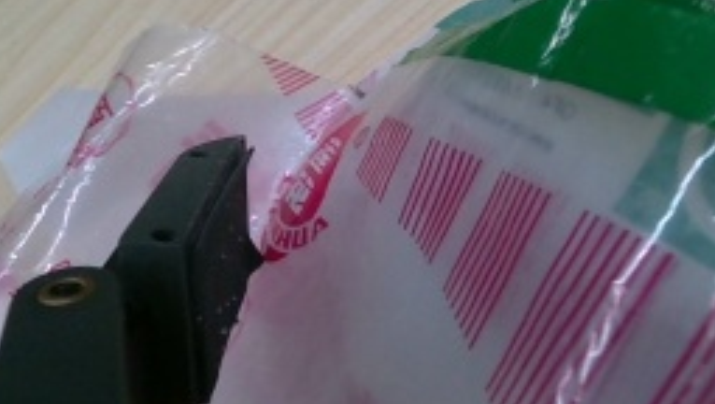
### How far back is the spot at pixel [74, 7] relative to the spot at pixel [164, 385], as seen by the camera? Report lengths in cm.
I'd say 12.5 cm.

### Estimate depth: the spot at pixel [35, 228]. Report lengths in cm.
Maybe 13.9 cm.

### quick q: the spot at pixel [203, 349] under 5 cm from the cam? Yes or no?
No

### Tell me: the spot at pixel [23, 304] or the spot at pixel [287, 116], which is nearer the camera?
The spot at pixel [23, 304] is nearer.

